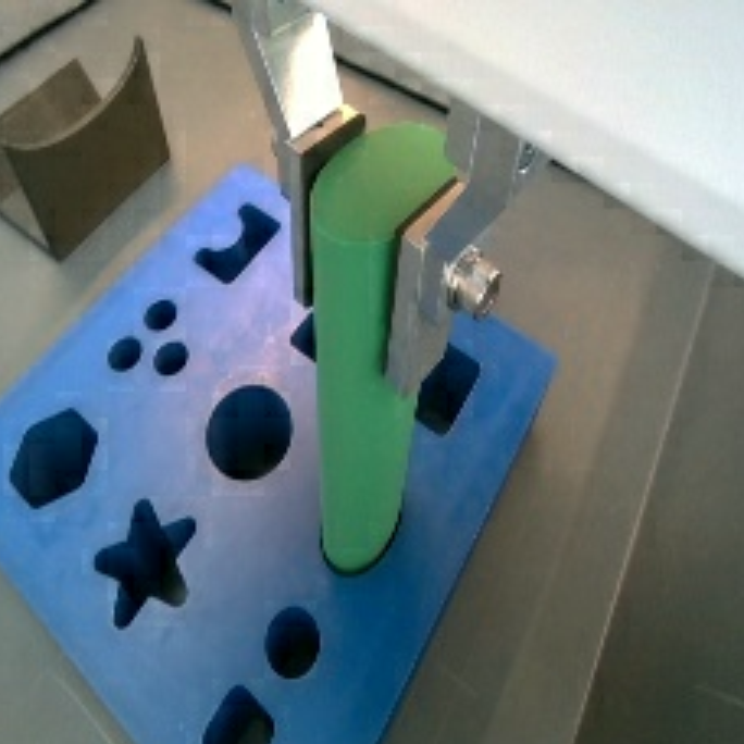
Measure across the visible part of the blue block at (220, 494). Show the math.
Physical size ≈ 22.9 cm
Endpoints: (28, 376), (431, 624)
Size in the image = √((431 − 28)² + (624 − 376)²) = 473 px
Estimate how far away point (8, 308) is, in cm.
36.5
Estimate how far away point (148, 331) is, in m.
0.287
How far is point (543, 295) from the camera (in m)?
0.360
